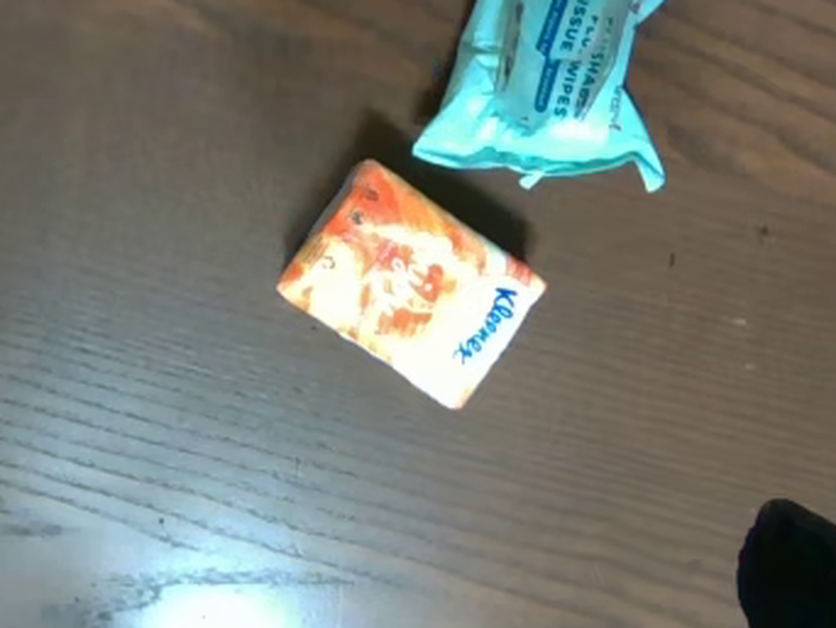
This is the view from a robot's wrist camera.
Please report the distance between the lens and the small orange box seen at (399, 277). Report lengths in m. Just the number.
0.256

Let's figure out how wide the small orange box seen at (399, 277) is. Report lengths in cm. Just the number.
5.0

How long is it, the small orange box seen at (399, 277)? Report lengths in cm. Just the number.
7.3

